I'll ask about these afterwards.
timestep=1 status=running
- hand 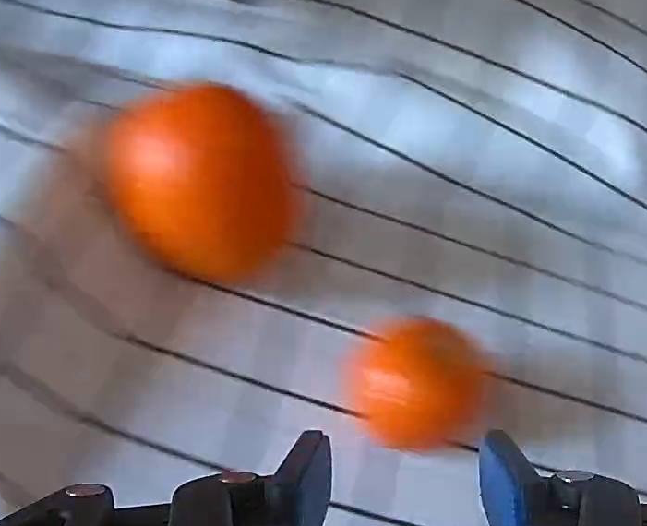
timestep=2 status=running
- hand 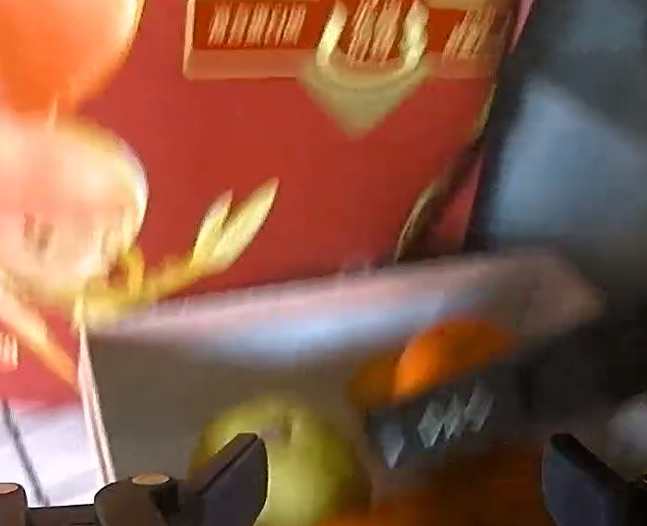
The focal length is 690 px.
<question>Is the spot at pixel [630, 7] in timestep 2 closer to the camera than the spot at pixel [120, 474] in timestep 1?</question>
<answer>No</answer>
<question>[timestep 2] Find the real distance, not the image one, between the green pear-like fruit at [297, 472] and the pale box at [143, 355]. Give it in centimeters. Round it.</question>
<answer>~7 centimeters</answer>
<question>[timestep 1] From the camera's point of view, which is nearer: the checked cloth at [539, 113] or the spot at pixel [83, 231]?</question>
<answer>The spot at pixel [83, 231]</answer>
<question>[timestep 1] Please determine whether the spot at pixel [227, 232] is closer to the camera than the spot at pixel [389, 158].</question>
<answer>Yes</answer>
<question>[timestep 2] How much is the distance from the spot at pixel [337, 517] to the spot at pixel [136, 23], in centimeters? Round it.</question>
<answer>~15 centimeters</answer>
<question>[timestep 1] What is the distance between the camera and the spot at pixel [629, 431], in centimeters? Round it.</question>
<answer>~27 centimeters</answer>
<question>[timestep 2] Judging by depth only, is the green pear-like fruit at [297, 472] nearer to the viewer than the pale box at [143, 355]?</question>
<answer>Yes</answer>
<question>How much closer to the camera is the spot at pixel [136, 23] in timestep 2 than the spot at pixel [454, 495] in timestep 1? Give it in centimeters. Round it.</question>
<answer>5 centimeters</answer>
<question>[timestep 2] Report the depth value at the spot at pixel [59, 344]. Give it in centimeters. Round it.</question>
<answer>~24 centimeters</answer>
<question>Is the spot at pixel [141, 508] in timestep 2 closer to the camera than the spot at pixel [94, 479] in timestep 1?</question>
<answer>Yes</answer>
